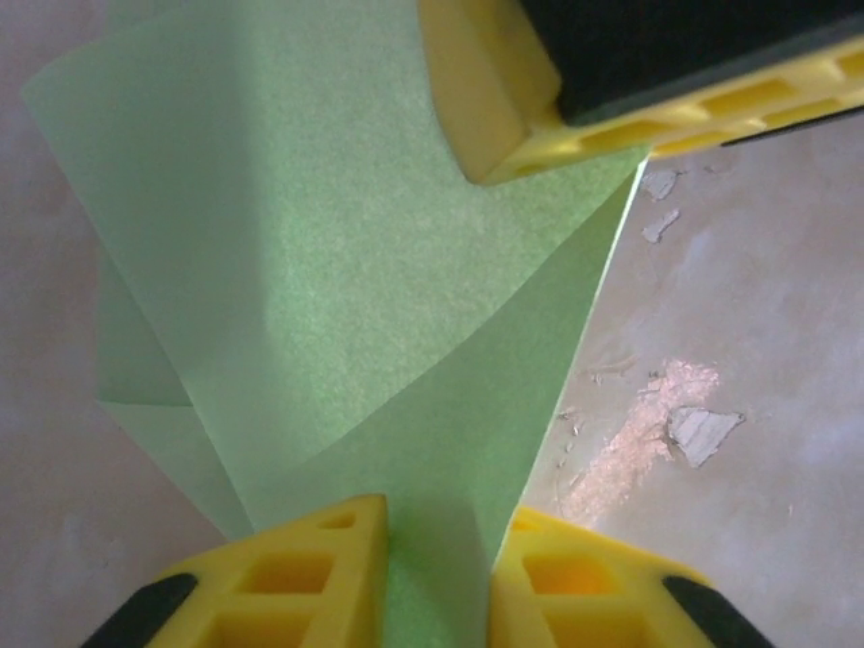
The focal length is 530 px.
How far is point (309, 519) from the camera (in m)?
0.081
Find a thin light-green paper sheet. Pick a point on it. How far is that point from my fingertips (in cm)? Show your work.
Where the fingertips would meet: at (427, 522), depth ≈ 9.4 cm
Thin light-green paper sheet: at (343, 320), depth ≈ 10.8 cm
Ahead = object depth - fingertip depth = 10.8 - 9.4 = 1.4 cm
Right of the fingertips ≈ -1.7 cm
Down from the fingertips ≈ -3.6 cm
Straight-line distance = √(ahead² + right² + down²) = √(1.4² + (-1.7)² + (-3.6)²) = 4.2 cm
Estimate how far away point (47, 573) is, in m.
0.107
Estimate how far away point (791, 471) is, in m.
0.119
